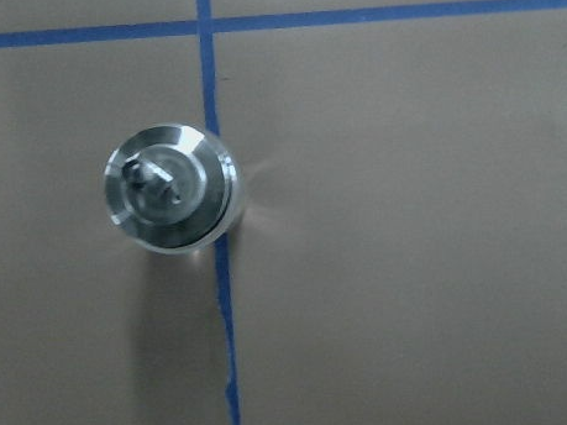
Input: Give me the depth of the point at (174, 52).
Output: About 397 mm
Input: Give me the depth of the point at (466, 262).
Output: About 417 mm
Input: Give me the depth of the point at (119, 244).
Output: About 400 mm
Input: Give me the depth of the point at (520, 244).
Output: About 419 mm
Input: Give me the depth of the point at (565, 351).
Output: About 424 mm
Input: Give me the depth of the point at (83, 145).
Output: About 396 mm
